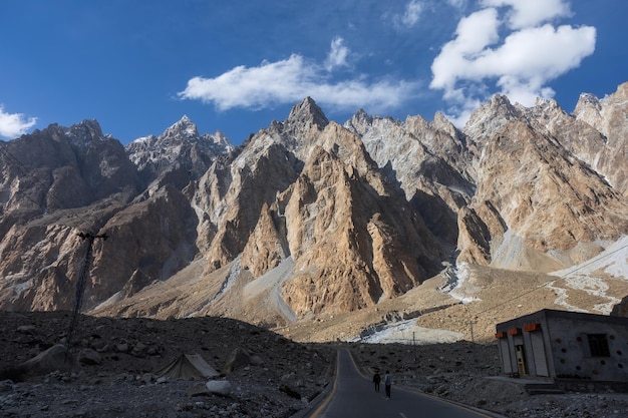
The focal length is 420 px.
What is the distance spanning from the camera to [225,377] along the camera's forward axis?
18.4 meters

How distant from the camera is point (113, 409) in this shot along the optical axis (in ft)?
27.5

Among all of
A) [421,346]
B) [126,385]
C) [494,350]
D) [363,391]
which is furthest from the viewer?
[421,346]

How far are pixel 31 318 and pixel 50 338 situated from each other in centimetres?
375

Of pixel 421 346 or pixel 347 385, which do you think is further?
pixel 421 346

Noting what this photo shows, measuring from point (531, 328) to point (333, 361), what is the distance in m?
27.2

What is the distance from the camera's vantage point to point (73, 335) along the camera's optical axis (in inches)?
896

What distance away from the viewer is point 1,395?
34.4ft

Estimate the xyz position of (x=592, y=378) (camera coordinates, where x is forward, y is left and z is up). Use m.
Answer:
(19.92, -13.23, -8.06)

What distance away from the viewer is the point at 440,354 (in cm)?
4747

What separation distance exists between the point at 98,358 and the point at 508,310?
242 feet

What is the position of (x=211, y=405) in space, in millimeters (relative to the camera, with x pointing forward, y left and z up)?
(10172, 2496, -4772)

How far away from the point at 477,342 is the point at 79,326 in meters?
54.0

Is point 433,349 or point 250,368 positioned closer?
point 250,368

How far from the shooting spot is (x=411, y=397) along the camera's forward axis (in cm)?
1983

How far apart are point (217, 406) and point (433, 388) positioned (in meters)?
18.3

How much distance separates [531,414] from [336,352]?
137 ft

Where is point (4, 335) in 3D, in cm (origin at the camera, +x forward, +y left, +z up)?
(2092, 1545, -631)

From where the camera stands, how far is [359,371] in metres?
41.7

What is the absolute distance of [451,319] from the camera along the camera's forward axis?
79.9m

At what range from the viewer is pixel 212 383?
11.8 m

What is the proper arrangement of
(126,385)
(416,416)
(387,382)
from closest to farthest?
(416,416)
(126,385)
(387,382)
